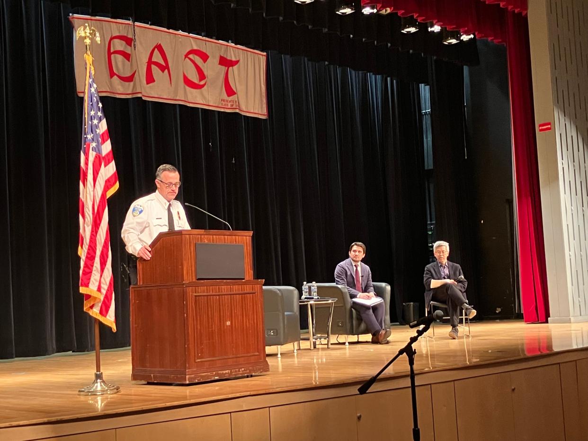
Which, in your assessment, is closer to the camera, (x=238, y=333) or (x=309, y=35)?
(x=238, y=333)

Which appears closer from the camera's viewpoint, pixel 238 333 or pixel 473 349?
pixel 238 333

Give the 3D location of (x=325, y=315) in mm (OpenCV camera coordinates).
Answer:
(328, 975, 7516)

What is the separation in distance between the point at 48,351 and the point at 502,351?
184 inches

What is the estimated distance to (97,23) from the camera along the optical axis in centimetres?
787

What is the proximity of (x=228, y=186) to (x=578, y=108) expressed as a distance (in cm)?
458

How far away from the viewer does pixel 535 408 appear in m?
4.66

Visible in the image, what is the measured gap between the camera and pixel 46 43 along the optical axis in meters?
7.84

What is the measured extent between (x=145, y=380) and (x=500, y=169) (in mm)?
8003

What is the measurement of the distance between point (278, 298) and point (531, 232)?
172 inches

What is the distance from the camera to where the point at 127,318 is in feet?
27.1

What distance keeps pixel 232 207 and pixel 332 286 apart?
238cm

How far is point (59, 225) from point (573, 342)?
5226mm

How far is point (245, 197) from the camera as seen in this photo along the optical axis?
9406mm

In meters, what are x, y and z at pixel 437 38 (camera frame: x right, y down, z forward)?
(1.98, -2.50, 10.05)

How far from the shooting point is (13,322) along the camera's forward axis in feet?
24.3

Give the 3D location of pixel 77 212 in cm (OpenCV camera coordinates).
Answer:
(-233, -9, 790)

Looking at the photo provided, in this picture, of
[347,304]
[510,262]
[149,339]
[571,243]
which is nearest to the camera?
[149,339]

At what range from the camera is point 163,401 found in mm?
3350

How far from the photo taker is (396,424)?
3.98 m

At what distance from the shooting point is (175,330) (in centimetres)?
408

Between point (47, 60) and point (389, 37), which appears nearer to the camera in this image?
point (47, 60)

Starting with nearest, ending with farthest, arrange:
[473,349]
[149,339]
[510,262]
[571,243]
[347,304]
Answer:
[149,339] → [473,349] → [347,304] → [571,243] → [510,262]
